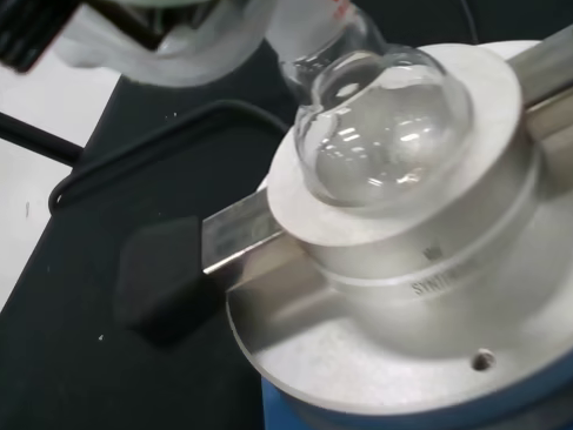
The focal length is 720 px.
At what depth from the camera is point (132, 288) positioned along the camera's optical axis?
0.237 meters

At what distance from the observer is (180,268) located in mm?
232

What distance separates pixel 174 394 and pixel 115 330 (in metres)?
0.079

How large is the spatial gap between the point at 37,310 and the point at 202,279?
31.0cm

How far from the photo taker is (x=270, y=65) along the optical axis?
55.1 centimetres

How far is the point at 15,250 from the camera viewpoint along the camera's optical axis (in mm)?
1815

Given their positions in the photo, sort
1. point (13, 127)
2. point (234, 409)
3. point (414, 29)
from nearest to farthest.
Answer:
point (234, 409)
point (414, 29)
point (13, 127)

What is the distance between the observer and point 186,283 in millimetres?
226

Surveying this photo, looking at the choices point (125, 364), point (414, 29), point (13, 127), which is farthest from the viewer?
point (13, 127)

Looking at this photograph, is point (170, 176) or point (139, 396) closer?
point (139, 396)

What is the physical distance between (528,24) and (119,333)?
0.307 meters

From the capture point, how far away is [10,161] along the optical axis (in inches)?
85.30

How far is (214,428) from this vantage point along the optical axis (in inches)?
13.82

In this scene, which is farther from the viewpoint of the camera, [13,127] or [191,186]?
[13,127]

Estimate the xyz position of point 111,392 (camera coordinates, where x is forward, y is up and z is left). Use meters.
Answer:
(0.405, -0.100, 0.098)

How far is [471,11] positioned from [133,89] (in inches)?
12.21

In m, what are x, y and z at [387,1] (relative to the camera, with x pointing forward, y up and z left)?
(0.528, 0.156, -0.074)

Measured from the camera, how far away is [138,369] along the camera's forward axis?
40.6cm

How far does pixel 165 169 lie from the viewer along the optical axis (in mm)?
532

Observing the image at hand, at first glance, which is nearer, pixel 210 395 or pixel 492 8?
pixel 210 395

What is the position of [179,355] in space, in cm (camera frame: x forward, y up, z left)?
(39.6, -7.8, 5.9)

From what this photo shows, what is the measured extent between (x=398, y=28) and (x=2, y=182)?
1825 millimetres

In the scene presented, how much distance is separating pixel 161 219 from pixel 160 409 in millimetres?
151
